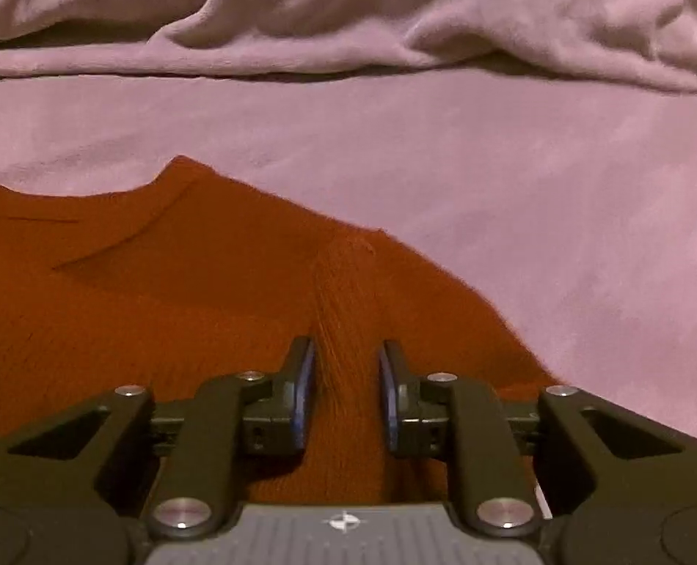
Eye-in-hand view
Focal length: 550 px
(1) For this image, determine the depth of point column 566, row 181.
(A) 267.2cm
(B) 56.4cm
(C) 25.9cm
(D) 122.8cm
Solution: C
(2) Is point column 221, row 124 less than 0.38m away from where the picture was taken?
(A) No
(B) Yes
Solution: B
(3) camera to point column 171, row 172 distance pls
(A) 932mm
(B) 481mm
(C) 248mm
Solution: C
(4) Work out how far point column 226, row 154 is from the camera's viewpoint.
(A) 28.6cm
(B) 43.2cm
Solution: A
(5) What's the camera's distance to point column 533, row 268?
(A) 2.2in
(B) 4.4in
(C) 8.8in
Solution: C
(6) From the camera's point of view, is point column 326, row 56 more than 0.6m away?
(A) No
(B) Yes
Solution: A
